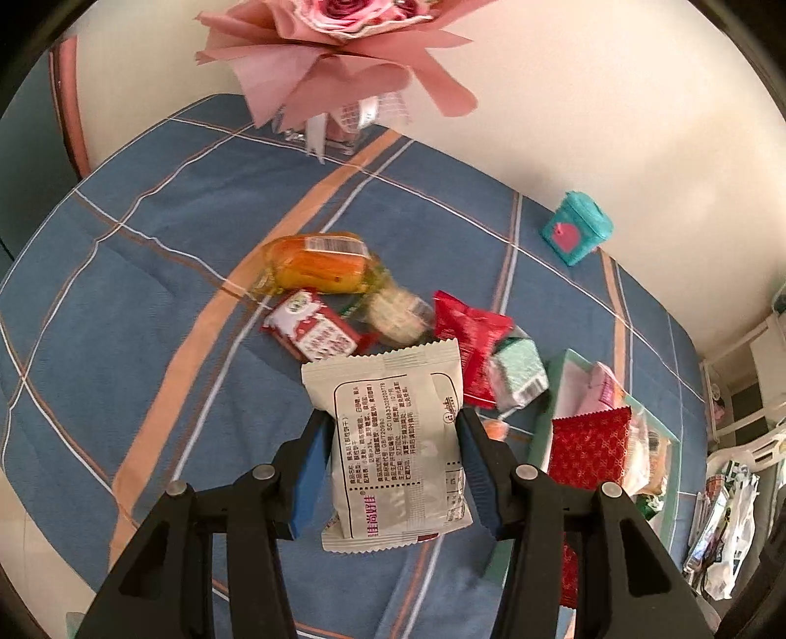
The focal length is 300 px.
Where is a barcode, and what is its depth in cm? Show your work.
Position in the image: (320, 245)
Edges: (305, 241), (367, 248)
Size in pixels = √((367 − 305)² + (248 − 241)²) = 62 px
Physical size ≈ 4.9 cm
Distance from the camera = focal length × physical size / size in pixels = 300 × 4.9 / 62 = 23.7 cm
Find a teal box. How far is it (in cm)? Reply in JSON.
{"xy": [579, 227], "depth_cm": 33.5}
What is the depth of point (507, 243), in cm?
35.3
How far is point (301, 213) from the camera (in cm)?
28.7
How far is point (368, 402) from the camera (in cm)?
11.1
